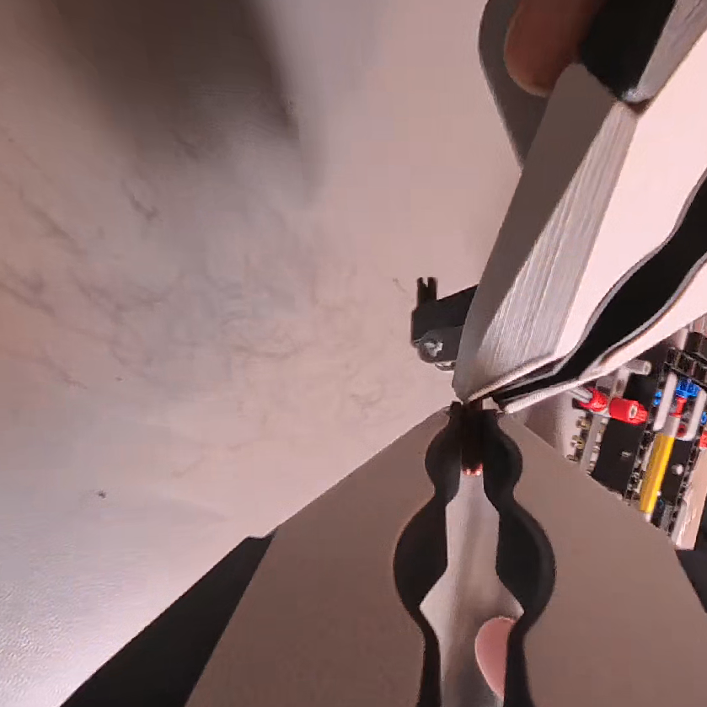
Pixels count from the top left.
Prompt: What's the depth to point 1,60?
1: 0.049 m
2: 0.119 m
3: 0.184 m
4: 0.076 m
Response: 2

Prompt: Tell me the distance from the viewpoint to point 529,550.
1: 0.029 m
2: 0.093 m
3: 0.052 m
4: 0.165 m
Response: 2

Prompt: From the camera's point of view, is point 186,657 more than 0.1 m away?
1: No
2: Yes
Response: 1

